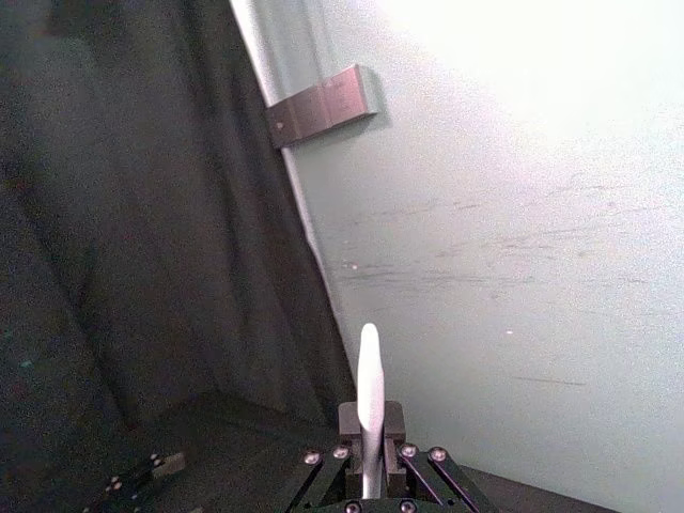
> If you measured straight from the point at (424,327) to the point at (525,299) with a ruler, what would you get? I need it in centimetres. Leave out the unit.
21.2
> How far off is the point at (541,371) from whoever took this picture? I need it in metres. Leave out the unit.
0.719
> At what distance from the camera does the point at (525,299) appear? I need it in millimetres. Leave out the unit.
699
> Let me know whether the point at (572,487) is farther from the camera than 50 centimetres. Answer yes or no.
yes
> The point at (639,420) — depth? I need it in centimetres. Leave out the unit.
64.7
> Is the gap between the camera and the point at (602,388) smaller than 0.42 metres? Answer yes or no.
no
